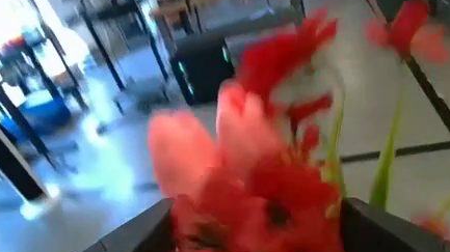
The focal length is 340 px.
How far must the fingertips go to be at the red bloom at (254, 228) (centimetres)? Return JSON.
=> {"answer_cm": 1.8}
